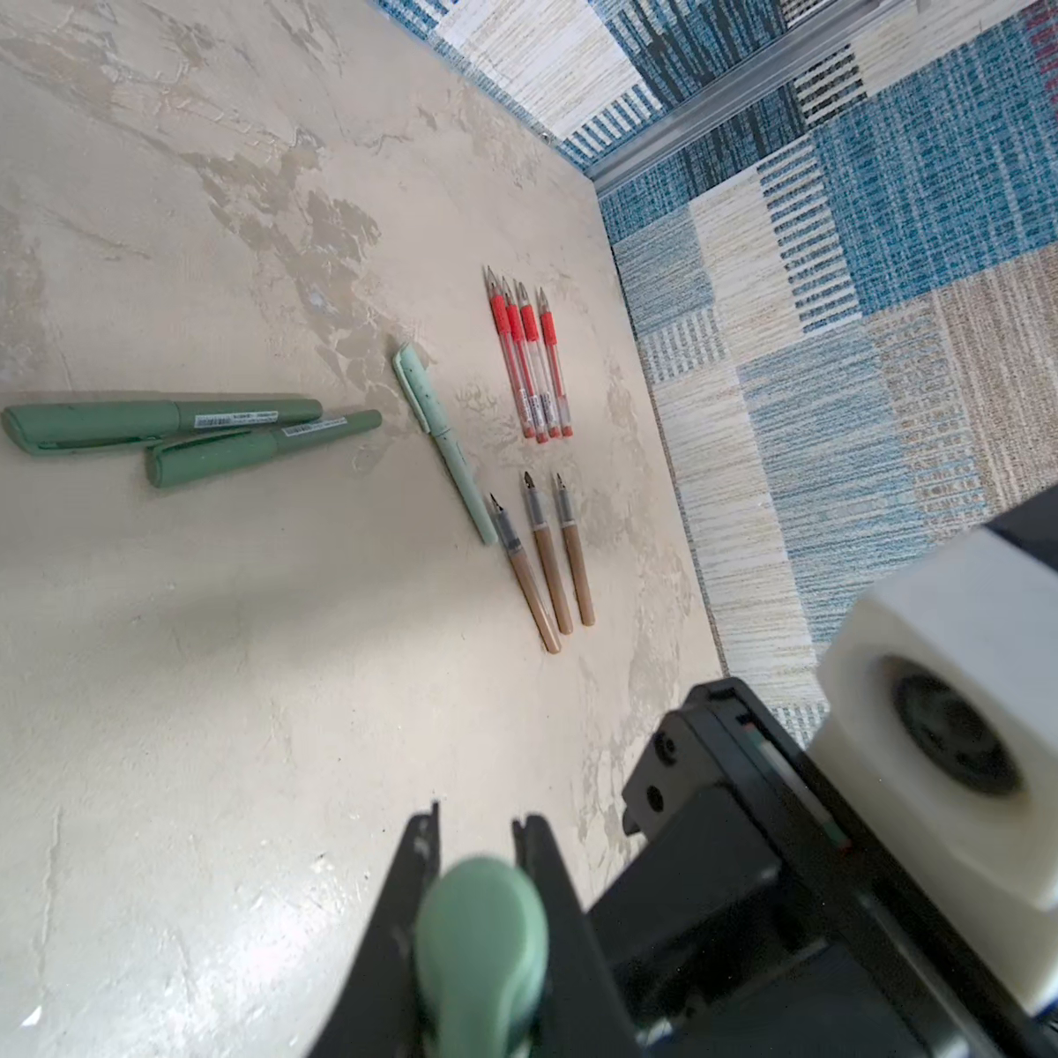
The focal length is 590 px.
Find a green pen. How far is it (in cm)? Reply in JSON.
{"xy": [105, 424], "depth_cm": 22.2}
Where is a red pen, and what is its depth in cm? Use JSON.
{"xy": [546, 317], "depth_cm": 56.7}
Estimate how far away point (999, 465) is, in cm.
62.7
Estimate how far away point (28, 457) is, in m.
0.211
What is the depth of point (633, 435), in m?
0.700
